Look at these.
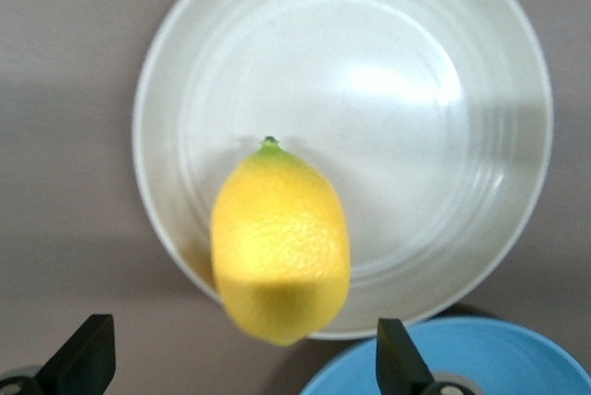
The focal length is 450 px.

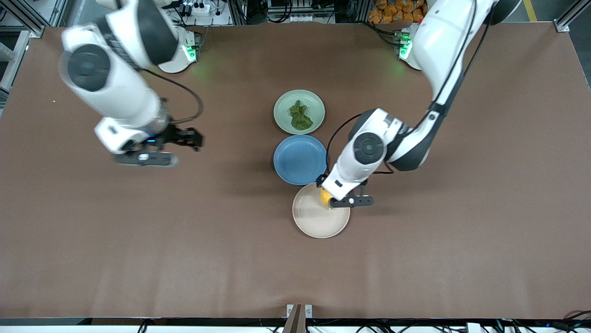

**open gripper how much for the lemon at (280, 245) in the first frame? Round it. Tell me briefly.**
Just about 6 centimeters.

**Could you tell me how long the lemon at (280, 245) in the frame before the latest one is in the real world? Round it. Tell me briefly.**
Estimated 9 centimeters.

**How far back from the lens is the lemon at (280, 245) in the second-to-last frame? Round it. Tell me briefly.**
18 centimeters.

